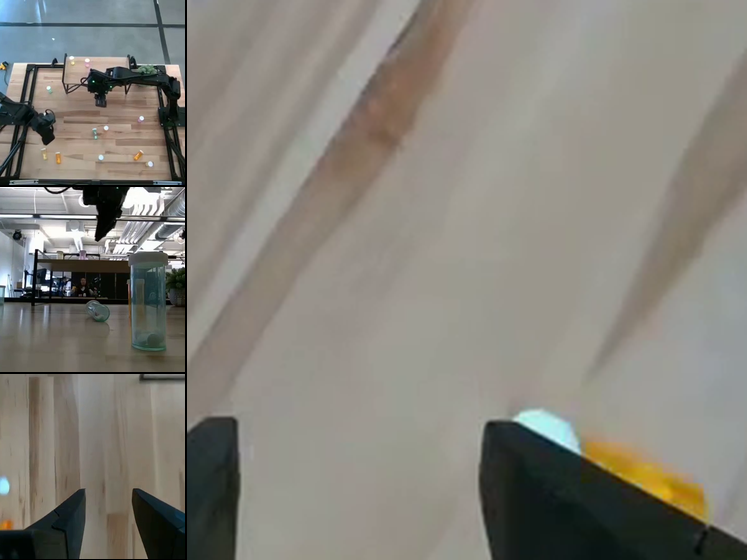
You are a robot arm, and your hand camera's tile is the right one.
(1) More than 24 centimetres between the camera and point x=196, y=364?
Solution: nope
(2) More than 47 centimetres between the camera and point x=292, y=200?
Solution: nope
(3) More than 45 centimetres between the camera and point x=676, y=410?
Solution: nope
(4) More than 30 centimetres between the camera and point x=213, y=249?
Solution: nope
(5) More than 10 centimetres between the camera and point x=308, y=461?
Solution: yep
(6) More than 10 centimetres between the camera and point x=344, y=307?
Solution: yep
